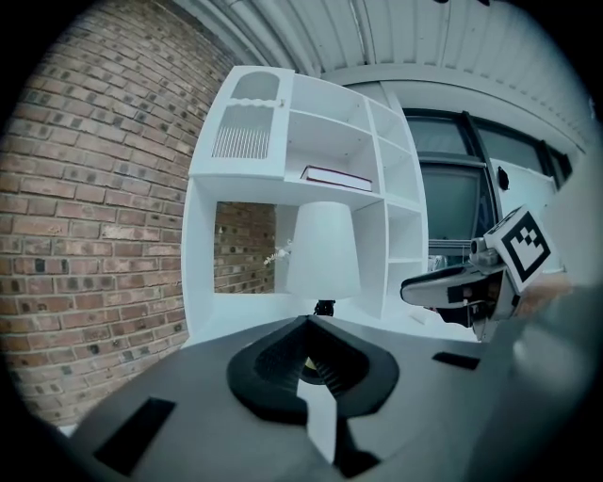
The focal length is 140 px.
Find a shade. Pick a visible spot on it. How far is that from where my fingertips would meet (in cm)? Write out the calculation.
Where the fingertips would meet: pixel (314, 308), depth ≈ 11.0 cm
Shade: pixel (322, 249), depth ≈ 23.4 cm
Ahead = object depth - fingertip depth = 23.4 - 11.0 = 12.4 cm
Right of the fingertips ≈ 2.2 cm
Down from the fingertips ≈ -4.2 cm
Distance = √(ahead² + right² + down²) = √(12.4² + 2.2² + (-4.2)²) = 13.3 cm
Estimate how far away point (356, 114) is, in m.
0.601
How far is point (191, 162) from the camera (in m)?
0.327
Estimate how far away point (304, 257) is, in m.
0.247
